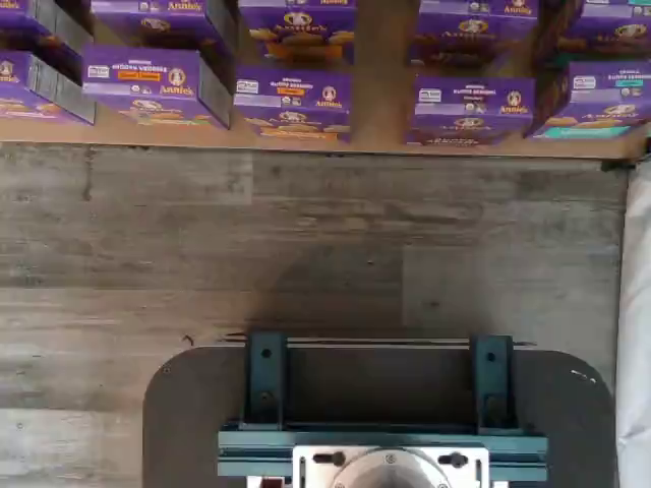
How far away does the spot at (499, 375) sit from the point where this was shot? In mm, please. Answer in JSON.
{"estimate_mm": 642}
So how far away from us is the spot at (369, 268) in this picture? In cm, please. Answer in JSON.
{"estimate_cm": 100.4}
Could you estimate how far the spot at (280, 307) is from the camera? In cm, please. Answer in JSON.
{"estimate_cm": 101.0}
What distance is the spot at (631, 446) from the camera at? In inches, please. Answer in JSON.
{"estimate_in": 38.3}
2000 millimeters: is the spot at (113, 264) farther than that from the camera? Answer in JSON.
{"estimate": false}
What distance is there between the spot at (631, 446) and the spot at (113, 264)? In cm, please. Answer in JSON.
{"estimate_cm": 88.3}
